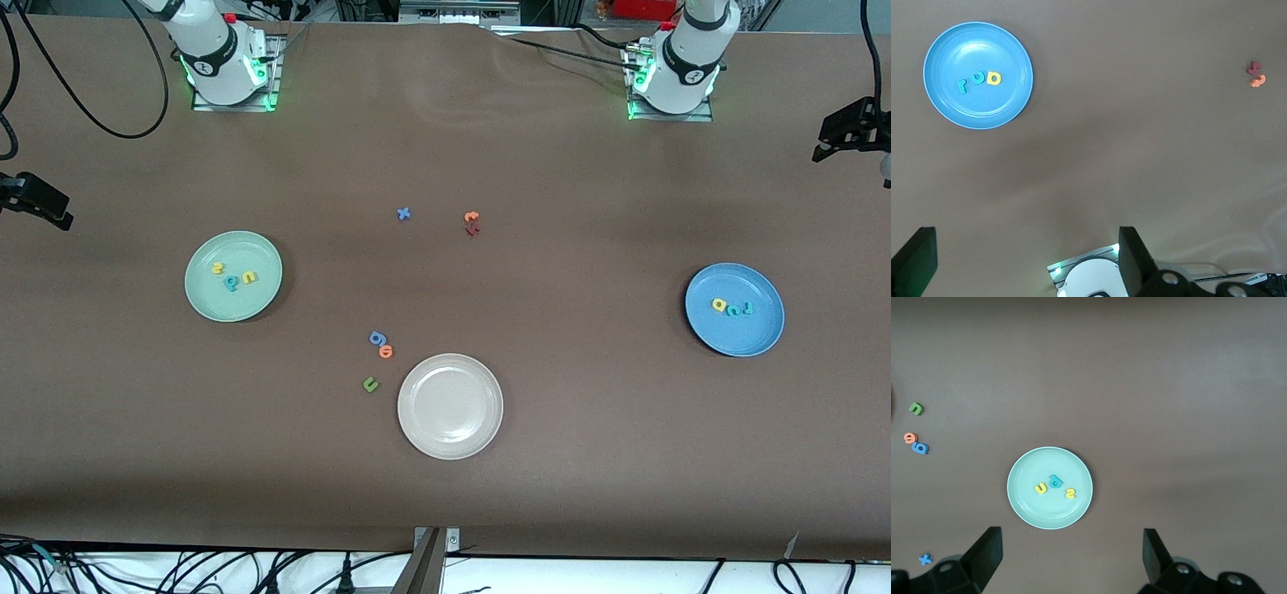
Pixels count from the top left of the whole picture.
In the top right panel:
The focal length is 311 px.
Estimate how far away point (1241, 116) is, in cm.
65.3
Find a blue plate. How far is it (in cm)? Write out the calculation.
Location: (951, 101)
Edges: (939, 36), (1017, 114)
Size in the image = sqrt((1017 - 939)^2 + (114 - 36)^2) = 110 px
Physical size: about 19.9 cm
Depth = focal length * physical size / size in the image = 311 * 19.9 / 110 = 56.3 cm
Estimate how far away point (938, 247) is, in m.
0.681
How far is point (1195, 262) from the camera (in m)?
0.748
